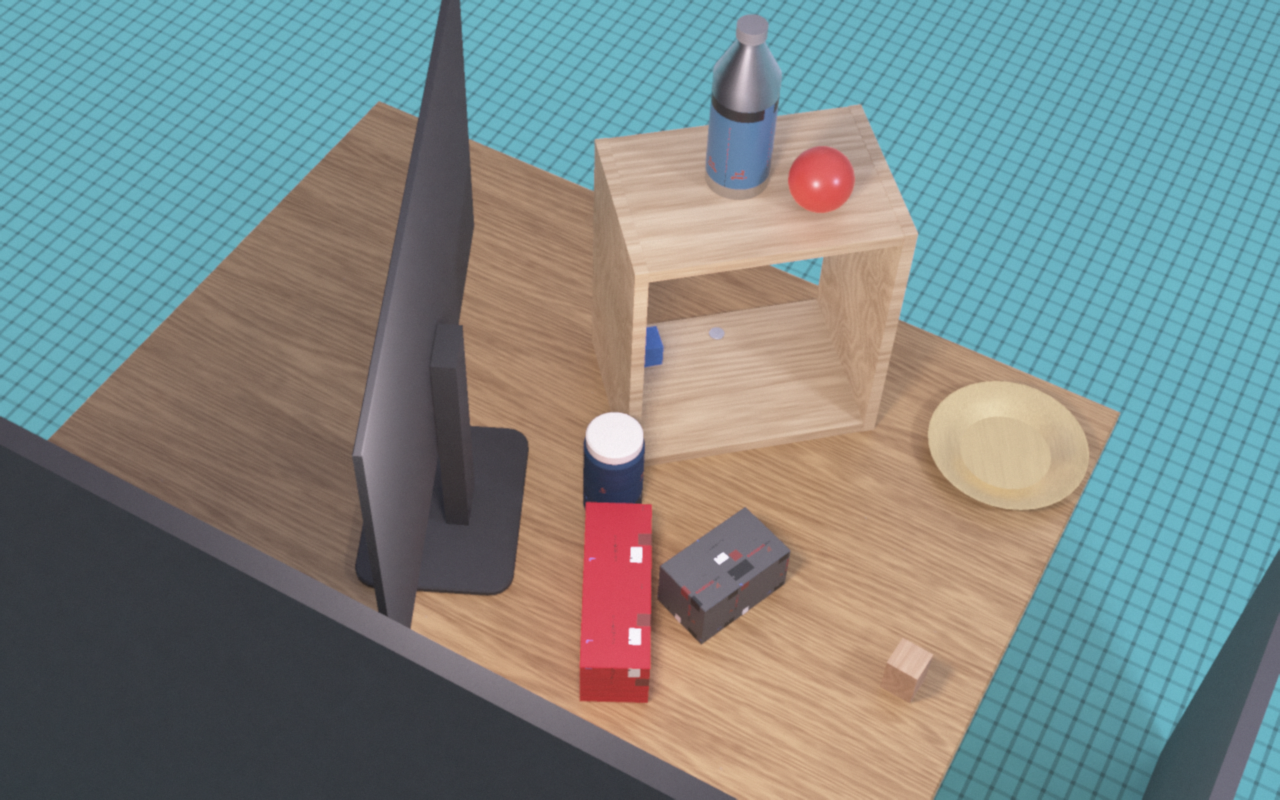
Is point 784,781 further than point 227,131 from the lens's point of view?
No

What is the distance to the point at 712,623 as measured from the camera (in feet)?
5.884

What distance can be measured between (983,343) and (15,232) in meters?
1.696

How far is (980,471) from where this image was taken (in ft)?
6.424

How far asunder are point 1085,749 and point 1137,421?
2.049ft

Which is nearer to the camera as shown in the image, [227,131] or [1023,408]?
[1023,408]

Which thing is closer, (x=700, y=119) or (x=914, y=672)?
(x=914, y=672)

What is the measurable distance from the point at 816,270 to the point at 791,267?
0.044 metres

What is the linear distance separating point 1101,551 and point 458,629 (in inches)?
49.82

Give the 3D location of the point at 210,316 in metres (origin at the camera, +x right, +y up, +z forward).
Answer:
(-0.513, 0.100, 2.070)

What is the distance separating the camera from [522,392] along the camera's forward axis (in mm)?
2013

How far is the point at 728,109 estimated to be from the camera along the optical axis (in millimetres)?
1673

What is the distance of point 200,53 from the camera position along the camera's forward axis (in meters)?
3.348

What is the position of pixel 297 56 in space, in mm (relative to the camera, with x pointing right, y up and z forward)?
(-663, 665, 3351)

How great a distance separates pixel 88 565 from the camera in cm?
134.9

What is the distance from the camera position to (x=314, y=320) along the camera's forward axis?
6.796ft

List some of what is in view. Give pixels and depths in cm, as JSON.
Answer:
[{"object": "box", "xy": [616, 603], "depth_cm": 175.7}, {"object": "monitor", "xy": [433, 383], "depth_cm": 169.2}]

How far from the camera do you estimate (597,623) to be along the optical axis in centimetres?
174.2
